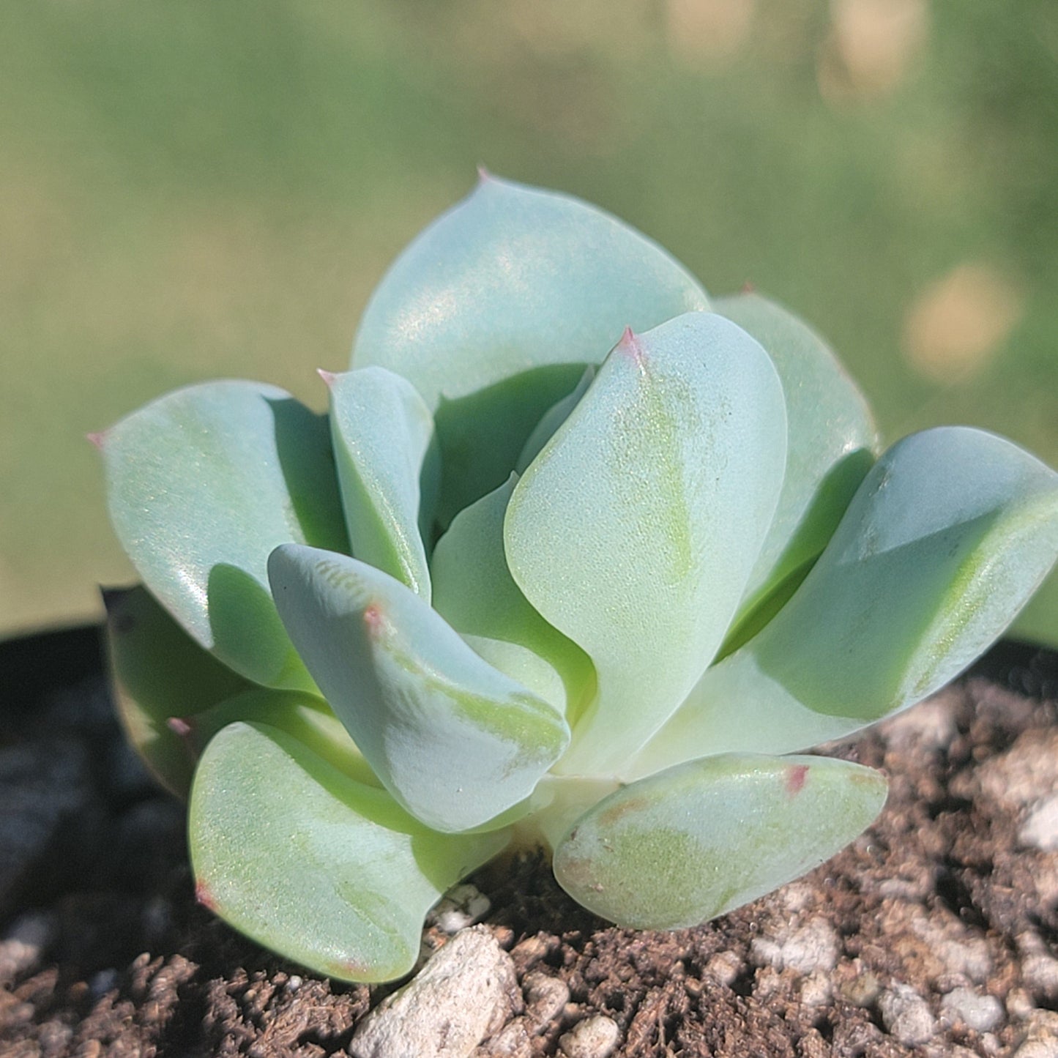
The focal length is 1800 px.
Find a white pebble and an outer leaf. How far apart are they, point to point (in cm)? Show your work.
White pebble: pixel (906, 1015), depth ~ 10.9 cm
Outer leaf: pixel (651, 520), depth ~ 10.3 cm
Difference in the image plane ~ 3.4 cm
Depth difference = 10.9 - 10.3 = 0.6 cm
Distance = sqrt(difference in the image plane**2 + depth difference**2) = sqrt(3.4**2 + 0.6**2) = 3.5 cm
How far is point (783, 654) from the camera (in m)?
0.11
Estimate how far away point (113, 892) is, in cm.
13.0
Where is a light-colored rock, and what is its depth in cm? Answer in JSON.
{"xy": [799, 948], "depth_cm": 11.3}
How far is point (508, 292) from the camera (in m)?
0.12
